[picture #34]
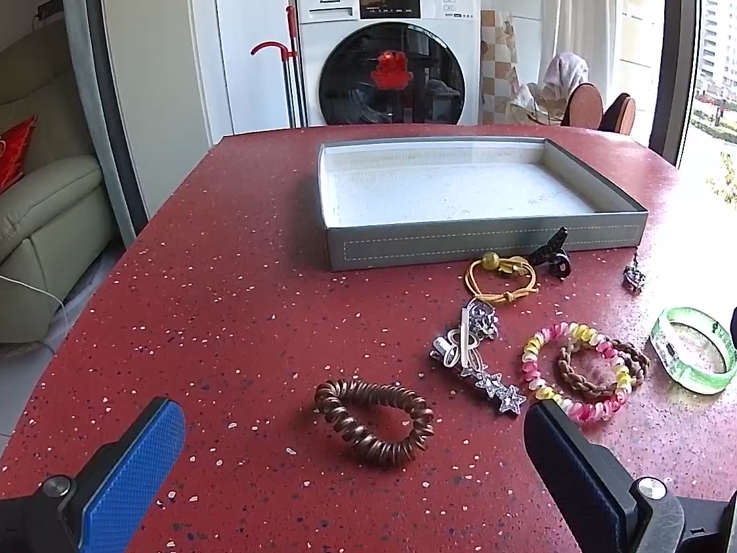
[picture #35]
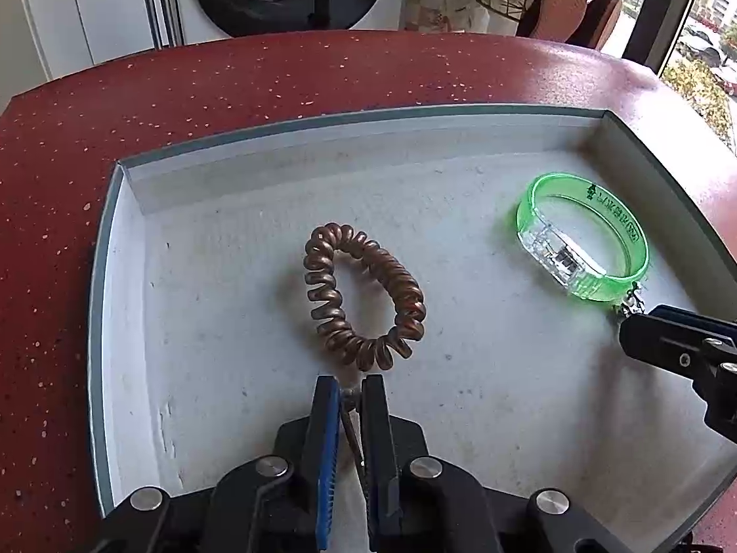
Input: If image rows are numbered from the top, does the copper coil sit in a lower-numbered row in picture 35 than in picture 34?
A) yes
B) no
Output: A
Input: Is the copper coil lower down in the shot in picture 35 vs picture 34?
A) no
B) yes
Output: A
